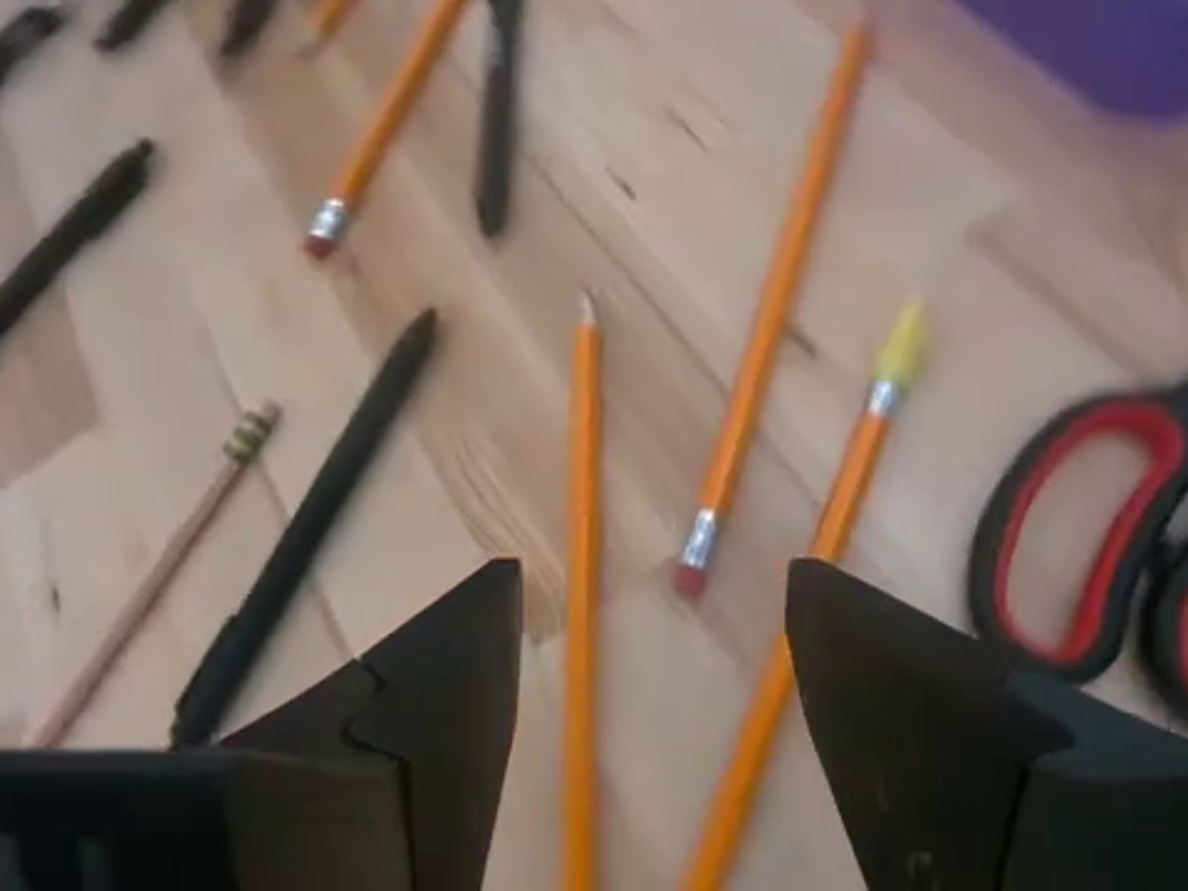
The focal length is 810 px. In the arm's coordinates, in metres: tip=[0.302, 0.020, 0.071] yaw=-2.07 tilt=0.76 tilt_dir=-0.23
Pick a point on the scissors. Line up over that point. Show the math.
Scissors: at (1171, 530)
Spot straight below the gripper: (719, 661)
Gap right in the picture ≈ 0.098 m
Gap up in the picture ≈ 0.024 m
Picture right, in the arm's axes = (cos(yaw), sin(yaw)) = (cos(-2.07), sin(-2.07)) = (-0.479, -0.878)
Picture up, in the arm's axes = (-sin(yaw), cos(yaw)) = (0.878, -0.479)
Move = gap right × picture right + gap up × picture up = 0.098 × (-0.479, -0.878) + 0.024 × (0.878, -0.479) = (-0.026, -0.098) m
Target = tip + move = (0.302, 0.020) + (-0.026, -0.098) = (0.276, -0.078) m
Distance to move = √((-0.026)² + (-0.098)²) = 0.101 m
Lined up to begin with (within 0.02 m)? 0.101 ≥ 0.02, so no
